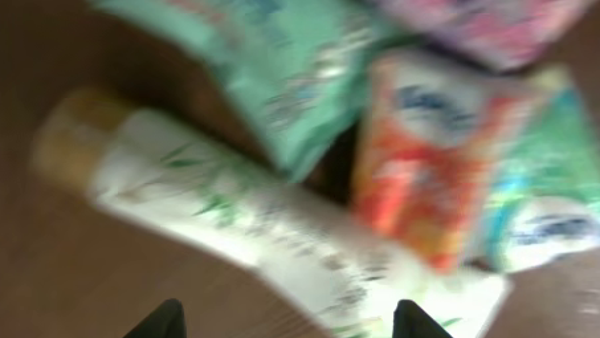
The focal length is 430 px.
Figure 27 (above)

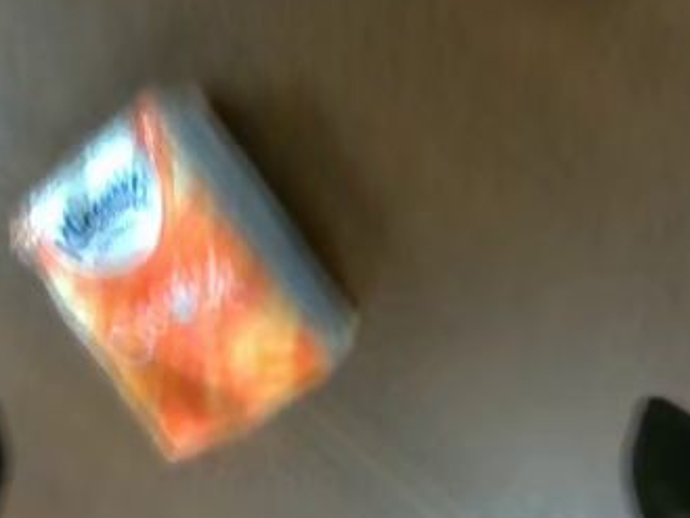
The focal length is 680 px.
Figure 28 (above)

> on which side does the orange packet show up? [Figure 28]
left
